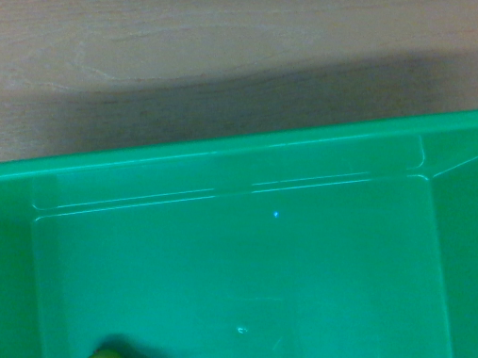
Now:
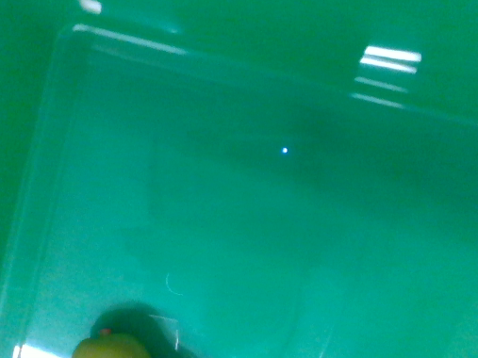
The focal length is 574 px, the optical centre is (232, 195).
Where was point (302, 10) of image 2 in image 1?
[119, 187]
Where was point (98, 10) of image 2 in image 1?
[49, 209]
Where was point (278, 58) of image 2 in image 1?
[130, 199]
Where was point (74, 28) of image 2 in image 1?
[37, 219]
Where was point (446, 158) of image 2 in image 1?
[224, 213]
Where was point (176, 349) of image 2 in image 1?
[134, 347]
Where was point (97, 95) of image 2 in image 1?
[58, 243]
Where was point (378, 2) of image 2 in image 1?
[138, 180]
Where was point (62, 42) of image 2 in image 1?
[35, 226]
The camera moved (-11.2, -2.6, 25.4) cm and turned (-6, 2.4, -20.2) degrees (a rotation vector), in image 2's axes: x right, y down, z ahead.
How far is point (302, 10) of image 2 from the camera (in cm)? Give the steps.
In image 1: (119, 187)
Lens distortion: small
Corrected for the turn = (119, 187) rotated by (6, -2.4, 20.2) degrees = (114, 84)
Parallax in x = 114 - 302 = -188 px
Pixels from centre = 114 - 232 = -118 px
Depth = (focal length × move right - pixels from centre × move ahead) / parallax = (574 × (-11.2) - (-118) × 25.4) / (-188) = (-6428.8 - (-2997.2)) / (-188) = -3431.6 / (-188) = 18.3 cm
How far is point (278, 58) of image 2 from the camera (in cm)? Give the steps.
In image 1: (130, 199)
Lens distortion: small
Corrected for the turn = (130, 199) rotated by (6, -2.4, 20.2) degrees = (120, 99)
Parallax in x = 120 - 278 = -158 px
Pixels from centre = 120 - 232 = -112 px
Depth = (focal length × move right - pixels from centre × move ahead) / parallax = (574 × (-11.2) - (-112) × 25.4) / (-158) = (-6428.8 - (-2844.8)) / (-158) = -3584 / (-158) = 22.7 cm
